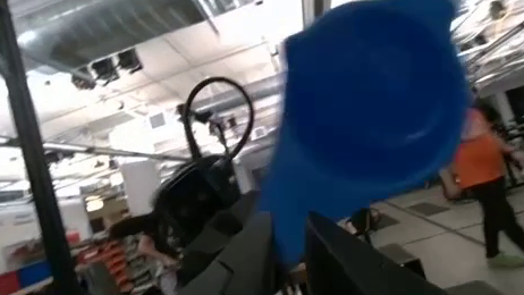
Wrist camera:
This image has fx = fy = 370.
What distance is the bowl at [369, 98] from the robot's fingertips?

6.0 cm

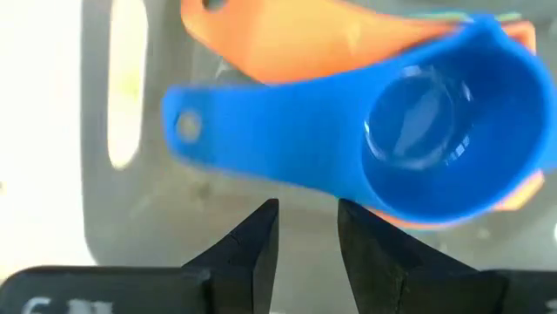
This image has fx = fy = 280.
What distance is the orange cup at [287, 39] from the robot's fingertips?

6.1 cm

